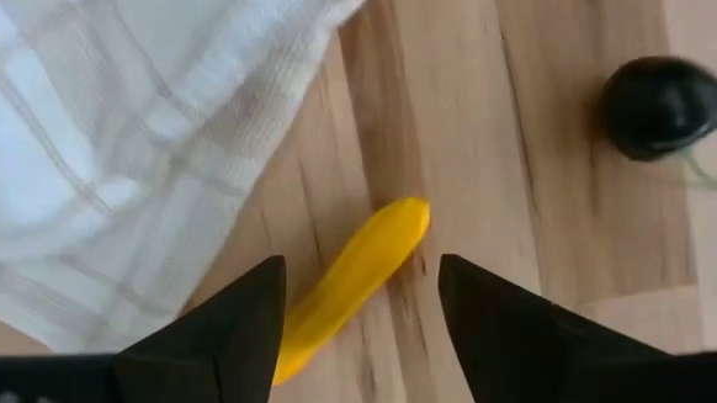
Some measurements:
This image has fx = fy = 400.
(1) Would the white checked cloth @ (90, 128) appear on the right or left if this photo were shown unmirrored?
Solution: Left.
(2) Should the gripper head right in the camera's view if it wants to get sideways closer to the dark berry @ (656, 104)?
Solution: Yes.
